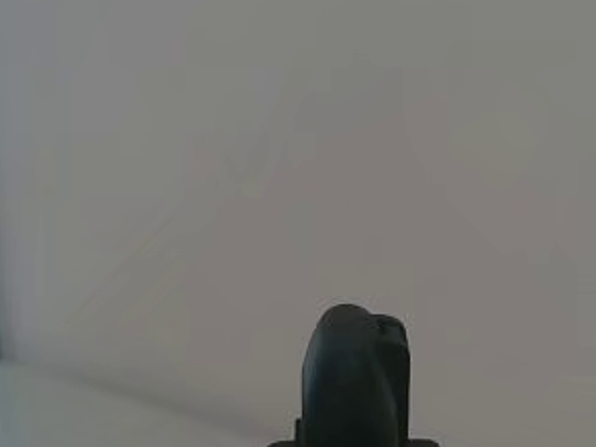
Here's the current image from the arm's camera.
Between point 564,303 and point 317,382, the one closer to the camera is point 317,382.
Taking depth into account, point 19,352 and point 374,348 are 762 mm apart.
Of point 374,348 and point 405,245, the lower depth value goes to point 374,348.
